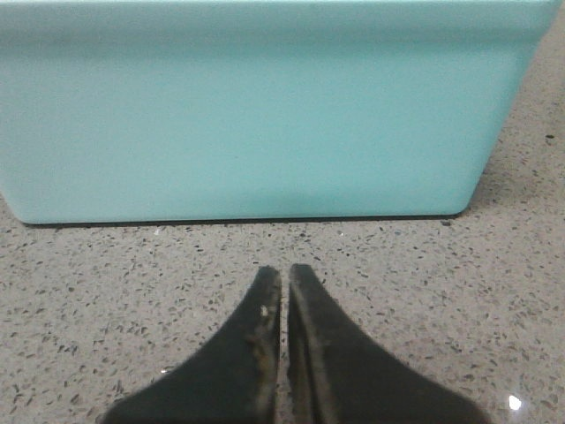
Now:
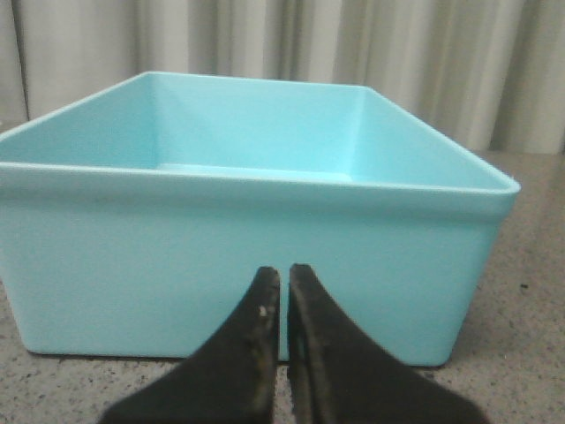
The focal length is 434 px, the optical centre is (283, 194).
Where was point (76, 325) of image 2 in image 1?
[67, 192]
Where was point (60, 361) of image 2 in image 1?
[56, 231]
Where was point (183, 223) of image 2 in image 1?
[161, 63]
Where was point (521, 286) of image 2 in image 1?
[546, 137]
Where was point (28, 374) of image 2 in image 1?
[27, 245]
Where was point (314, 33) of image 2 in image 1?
out of view
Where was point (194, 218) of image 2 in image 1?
[174, 56]
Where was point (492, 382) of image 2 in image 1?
[513, 227]
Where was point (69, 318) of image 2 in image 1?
[58, 184]
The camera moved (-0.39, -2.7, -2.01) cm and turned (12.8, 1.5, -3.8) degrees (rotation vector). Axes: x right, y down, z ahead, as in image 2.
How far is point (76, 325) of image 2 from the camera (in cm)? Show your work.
Same point in image 1: (67, 192)
Lens distortion: small
Without the rotation = (67, 192) rotated by (-12.8, -1.5, 3.8) degrees = (45, 276)
Parallax in y = 276 - 325 = -49 px
Pixels from centre = 276 - 194 = 82 px
Depth = (focal length * move down - pixels from centre * move ahead) / parallax = (434 * (-2.7) - 82 * (-2.01)) / (-49) = (-1171.8 - (-164.82)) / (-49) = -1006.98 / (-49) = 20.6 cm
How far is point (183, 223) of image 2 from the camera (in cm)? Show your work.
Same point in image 1: (161, 63)
Lens distortion: small
Without the rotation = (161, 63) rotated by (-12.8, -1.5, 3.8) degrees = (160, 155)
Parallax in y = 155 - 223 = -68 px
Pixels from centre = 155 - 194 = -39 px
Depth = (focal length * move down - pixels from centre * move ahead) / parallax = (434 * (-2.7) - (-39) * (-2.01)) / (-68) = (-1171.8 - 78.39) / (-68) = -1250.19 / (-68) = 18.4 cm
